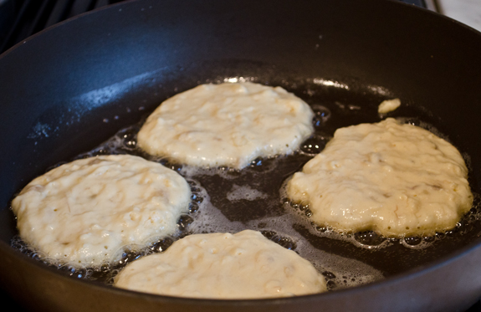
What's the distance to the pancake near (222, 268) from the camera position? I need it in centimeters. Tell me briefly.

Approximately 31 cm.

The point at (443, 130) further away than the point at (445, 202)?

yes

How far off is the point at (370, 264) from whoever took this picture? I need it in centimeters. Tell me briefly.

About 33 cm from the camera.

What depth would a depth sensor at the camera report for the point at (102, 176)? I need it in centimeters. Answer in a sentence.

That's 37 cm.

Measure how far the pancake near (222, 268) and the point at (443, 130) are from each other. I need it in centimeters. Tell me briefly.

~17 cm

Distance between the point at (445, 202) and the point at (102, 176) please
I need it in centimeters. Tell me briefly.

Close to 18 cm.

